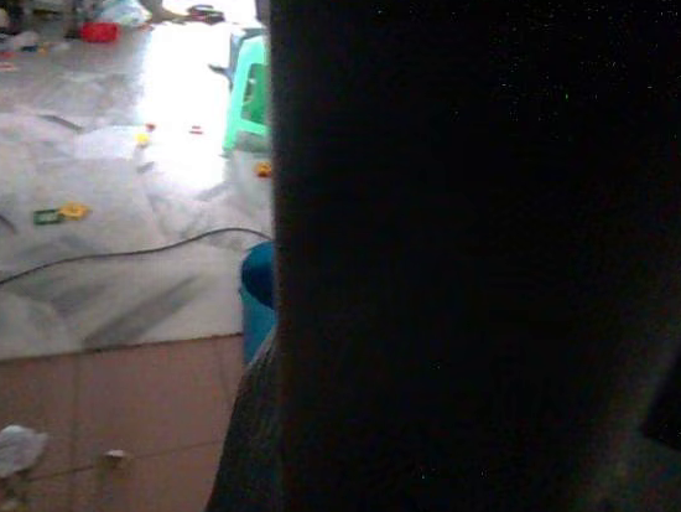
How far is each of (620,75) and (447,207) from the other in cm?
2.1

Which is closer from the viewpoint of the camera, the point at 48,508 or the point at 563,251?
the point at 563,251

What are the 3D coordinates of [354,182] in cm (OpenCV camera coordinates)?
(0.1, -0.8, 5.4)

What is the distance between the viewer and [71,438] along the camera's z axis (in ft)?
2.836

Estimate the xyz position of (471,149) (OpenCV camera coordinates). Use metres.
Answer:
(0.013, -0.011, 0.052)

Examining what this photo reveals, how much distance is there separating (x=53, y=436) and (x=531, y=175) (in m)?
1.011

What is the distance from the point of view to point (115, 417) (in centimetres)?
90.9

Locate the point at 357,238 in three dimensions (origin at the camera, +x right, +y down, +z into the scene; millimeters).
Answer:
(2, -2, 56)

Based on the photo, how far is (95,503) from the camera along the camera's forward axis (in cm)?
79.6

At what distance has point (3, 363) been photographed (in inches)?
37.21

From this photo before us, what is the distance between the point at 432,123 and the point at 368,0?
13 mm

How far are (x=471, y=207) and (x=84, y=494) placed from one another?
3.093 ft

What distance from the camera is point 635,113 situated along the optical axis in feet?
0.163

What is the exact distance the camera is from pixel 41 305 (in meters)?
1.078

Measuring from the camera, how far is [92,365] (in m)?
0.981

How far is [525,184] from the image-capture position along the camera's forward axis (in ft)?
0.172

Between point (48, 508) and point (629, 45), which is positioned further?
point (48, 508)

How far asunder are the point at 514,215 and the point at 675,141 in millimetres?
17

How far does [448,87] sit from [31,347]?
3.754 ft

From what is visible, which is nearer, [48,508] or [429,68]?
[429,68]

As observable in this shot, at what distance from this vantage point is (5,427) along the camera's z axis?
2.805ft
